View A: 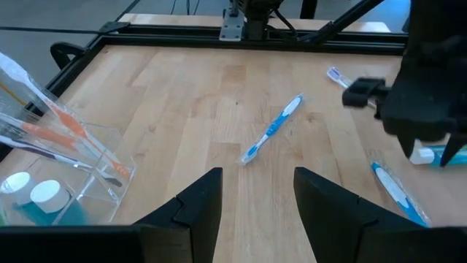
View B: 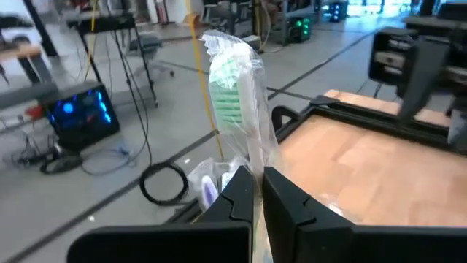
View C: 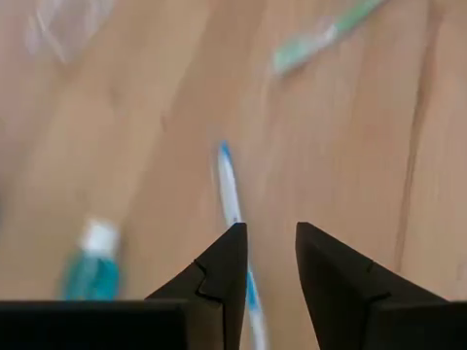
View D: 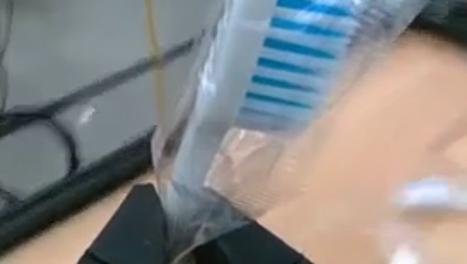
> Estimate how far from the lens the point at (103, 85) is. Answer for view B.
About 211.5 centimeters
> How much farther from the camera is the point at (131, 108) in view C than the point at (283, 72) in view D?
16.2 centimeters
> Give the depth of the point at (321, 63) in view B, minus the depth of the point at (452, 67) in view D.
294.0 centimeters
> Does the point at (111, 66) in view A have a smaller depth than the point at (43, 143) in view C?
No
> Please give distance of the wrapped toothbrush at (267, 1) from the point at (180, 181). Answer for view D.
About 3.2 centimeters
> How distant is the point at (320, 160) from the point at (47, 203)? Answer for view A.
About 31.8 centimeters
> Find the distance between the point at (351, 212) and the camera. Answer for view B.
About 36.3 centimeters
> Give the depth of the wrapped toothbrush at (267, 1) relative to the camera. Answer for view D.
About 7.9 centimeters
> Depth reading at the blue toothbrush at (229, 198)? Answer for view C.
About 21.7 centimeters
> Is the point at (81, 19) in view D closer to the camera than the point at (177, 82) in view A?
No
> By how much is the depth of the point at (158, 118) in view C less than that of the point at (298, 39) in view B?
423.0 centimeters
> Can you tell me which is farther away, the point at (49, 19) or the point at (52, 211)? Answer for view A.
The point at (49, 19)
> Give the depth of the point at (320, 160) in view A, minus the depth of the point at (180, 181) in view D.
24.8 centimeters
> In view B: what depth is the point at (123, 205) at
About 151.6 centimeters
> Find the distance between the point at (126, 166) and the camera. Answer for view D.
About 37.9 centimeters
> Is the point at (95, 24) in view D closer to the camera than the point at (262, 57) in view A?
No
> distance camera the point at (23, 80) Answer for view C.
About 26.3 centimeters
